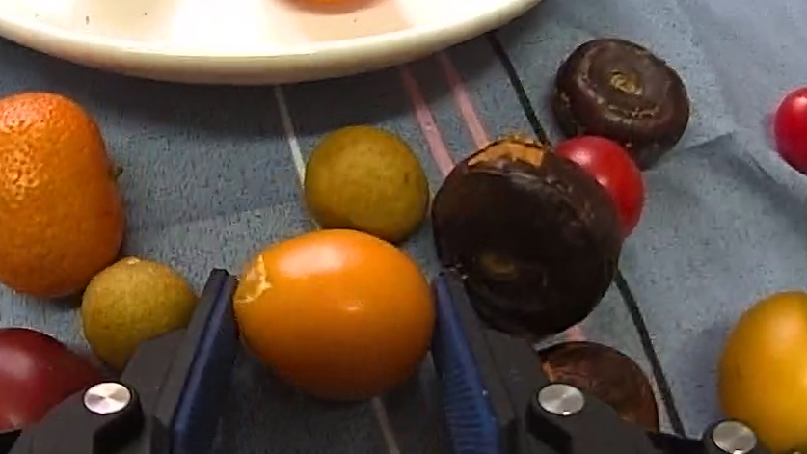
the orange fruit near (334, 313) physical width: 1.5 in
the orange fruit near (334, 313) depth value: 4.0 in
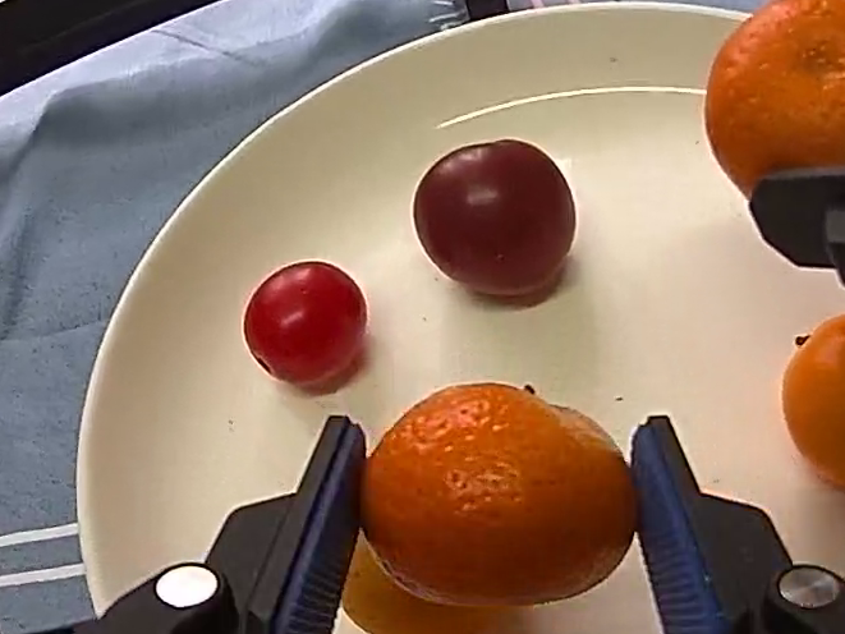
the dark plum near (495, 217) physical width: 1.7 in
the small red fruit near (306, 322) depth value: 7.5 in
